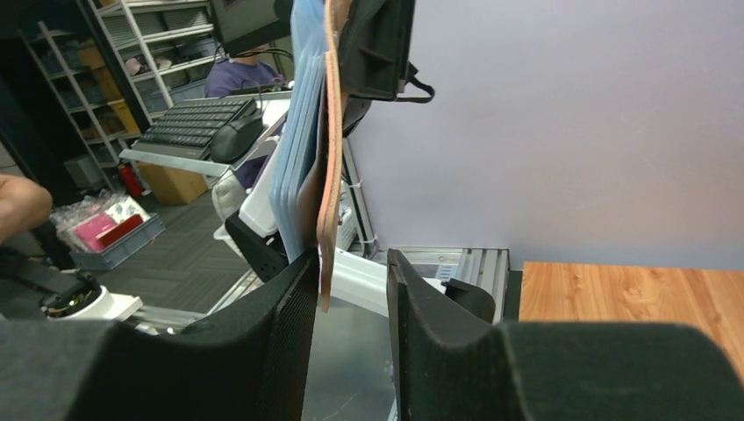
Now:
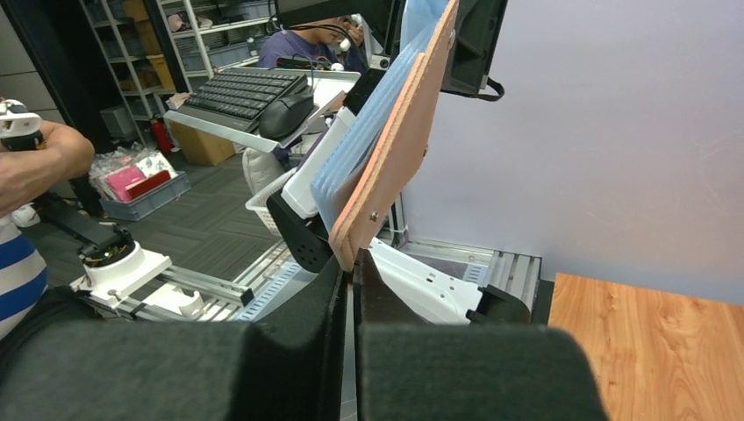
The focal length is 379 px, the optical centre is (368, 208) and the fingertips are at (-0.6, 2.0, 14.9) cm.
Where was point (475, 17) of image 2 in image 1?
[384, 27]
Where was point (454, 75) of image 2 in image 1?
[371, 83]
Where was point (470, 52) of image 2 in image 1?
[381, 59]
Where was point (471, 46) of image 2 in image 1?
[378, 54]
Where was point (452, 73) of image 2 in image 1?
[367, 80]
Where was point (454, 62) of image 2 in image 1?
[368, 70]
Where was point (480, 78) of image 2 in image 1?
[396, 83]
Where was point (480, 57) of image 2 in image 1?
[392, 63]
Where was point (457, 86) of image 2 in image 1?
[369, 92]
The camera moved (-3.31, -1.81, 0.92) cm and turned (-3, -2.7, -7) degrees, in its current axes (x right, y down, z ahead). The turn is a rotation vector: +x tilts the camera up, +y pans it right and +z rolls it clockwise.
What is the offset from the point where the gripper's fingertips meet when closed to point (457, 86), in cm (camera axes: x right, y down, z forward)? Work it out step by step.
In image 1: (369, 92)
Lens distortion: small
Without the rotation = (369, 92) rotated by (3, 2.7, 7) degrees = (403, 72)
Parallax in x = 403 − 457 = -54 px
Pixels from centre = 403 − 368 = 35 px
Depth = (focal length × move right − pixels from centre × move ahead) / parallax = (379 × (-3.31) − 35 × 0.92) / (-54) = (-1254.49 − 32.2) / (-54) = -1286.69 / (-54) = 23.8 cm
Right of the camera = (x − centre x) × depth / focal length = (457 − 368) × 23.8 / 379 = 5.6 cm
Down from the camera = (y − centre y) × depth / focal length = (86 − 208) × 23.8 / 379 = -7.7 cm
From the fingertips = (right, down, depth) − fingertips = (5.6, -7.7, 23.8) − (-0.6, 2.0, 14.9) = (6.2, -9.7, 8.9) cm
Between the fingers? no
